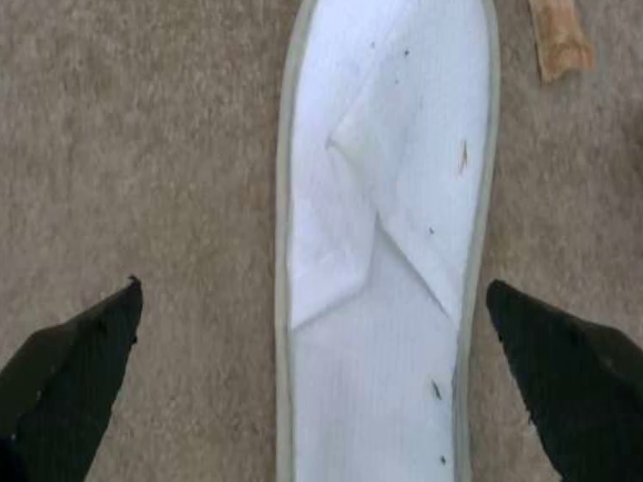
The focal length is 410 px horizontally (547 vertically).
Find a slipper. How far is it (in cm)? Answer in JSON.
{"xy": [385, 273], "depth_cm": 17.6}
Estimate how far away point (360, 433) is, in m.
0.167
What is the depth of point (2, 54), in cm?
20.8
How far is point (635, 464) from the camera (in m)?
0.074
